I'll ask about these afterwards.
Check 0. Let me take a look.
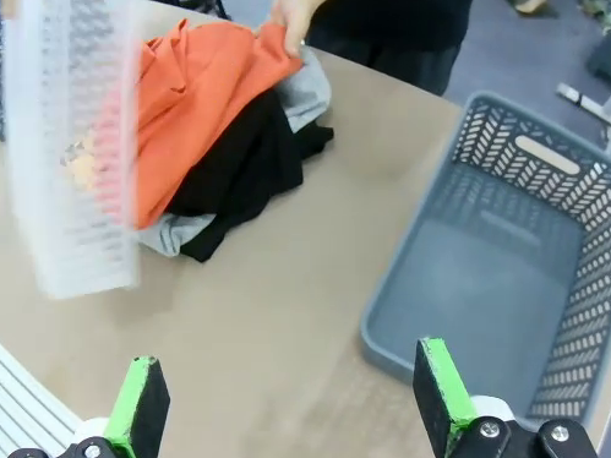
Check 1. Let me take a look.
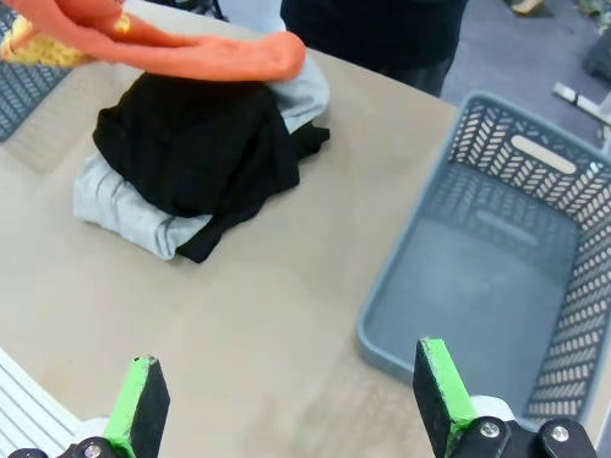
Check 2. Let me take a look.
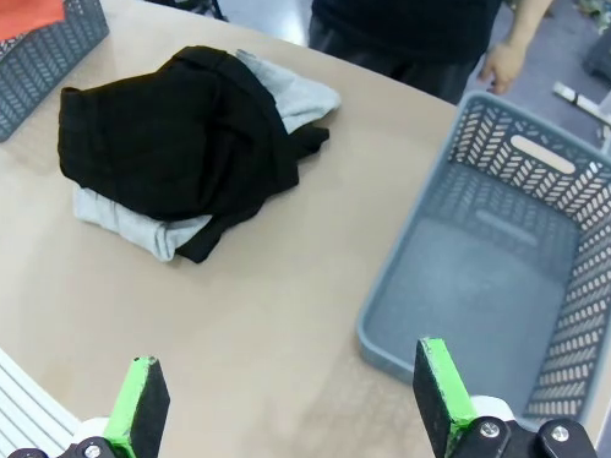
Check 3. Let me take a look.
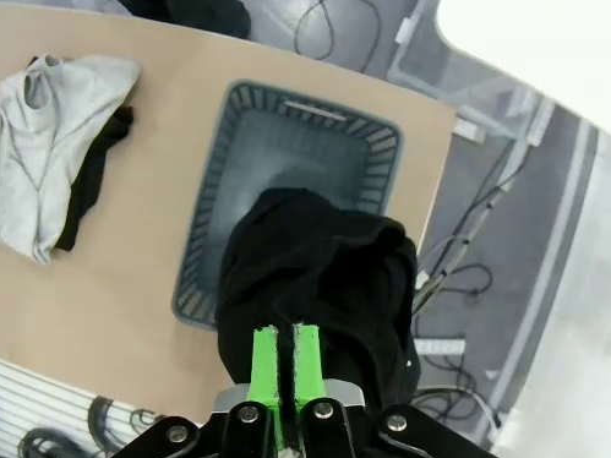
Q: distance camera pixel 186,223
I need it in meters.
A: 0.638
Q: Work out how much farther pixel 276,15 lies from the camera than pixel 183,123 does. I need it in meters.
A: 0.844
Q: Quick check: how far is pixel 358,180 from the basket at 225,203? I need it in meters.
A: 0.196
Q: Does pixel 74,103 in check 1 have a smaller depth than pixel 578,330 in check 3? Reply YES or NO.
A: YES
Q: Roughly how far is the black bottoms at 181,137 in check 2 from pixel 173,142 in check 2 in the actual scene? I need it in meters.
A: 0.010
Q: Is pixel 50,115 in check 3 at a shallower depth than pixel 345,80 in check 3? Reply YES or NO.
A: YES
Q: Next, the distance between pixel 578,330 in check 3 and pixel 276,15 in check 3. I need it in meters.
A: 1.604
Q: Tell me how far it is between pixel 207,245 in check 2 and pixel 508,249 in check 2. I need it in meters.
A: 0.356
